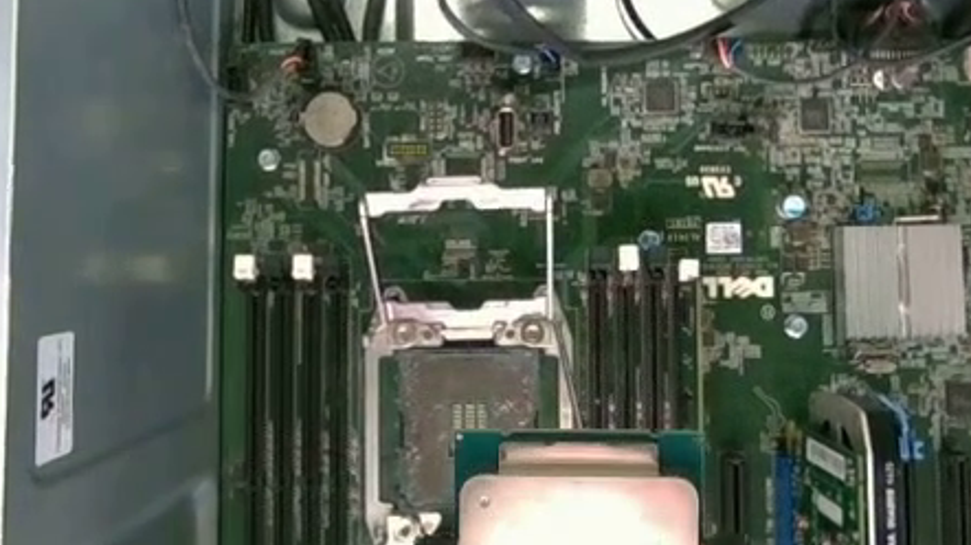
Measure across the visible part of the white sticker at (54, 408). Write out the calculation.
True size ≈ 3.0 cm
Endpoints: (54, 335), (54, 460)
Apparent size = 460 − 335 = 125 px
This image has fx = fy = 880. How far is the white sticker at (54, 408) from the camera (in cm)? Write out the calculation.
Distance = focal length × true size ÷ apparent size = 880 × 3.0 ÷ 125 = 21.1 cm
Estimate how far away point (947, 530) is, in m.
0.313
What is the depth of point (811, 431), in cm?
28.9
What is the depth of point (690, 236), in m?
0.324
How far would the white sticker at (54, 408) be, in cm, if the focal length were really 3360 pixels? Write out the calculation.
Distance = focal length × true size ÷ apparent size = 3360 × 3.0 ÷ 125 = 80.6 cm
